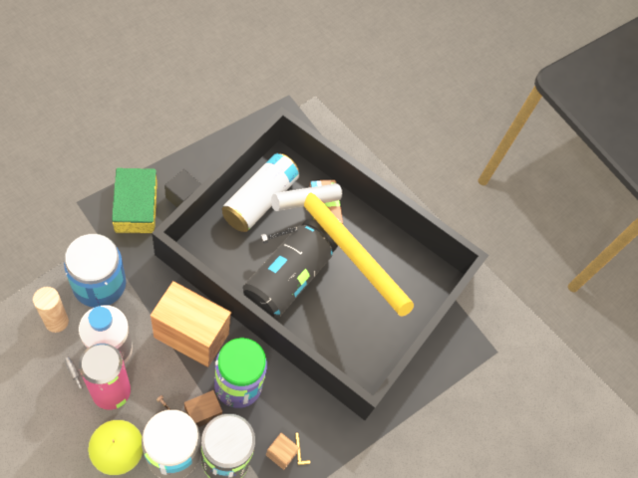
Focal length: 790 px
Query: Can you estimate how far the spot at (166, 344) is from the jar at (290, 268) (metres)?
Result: 0.21 metres
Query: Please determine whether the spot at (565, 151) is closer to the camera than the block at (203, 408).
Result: No
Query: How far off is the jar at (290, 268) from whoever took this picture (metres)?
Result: 1.14 metres
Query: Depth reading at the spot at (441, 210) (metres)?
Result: 2.17 metres
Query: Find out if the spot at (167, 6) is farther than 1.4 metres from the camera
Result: Yes
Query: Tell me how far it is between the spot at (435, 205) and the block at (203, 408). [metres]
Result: 1.23 metres
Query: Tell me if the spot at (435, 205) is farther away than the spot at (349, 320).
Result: Yes
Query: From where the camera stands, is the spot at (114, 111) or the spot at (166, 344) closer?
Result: The spot at (166, 344)
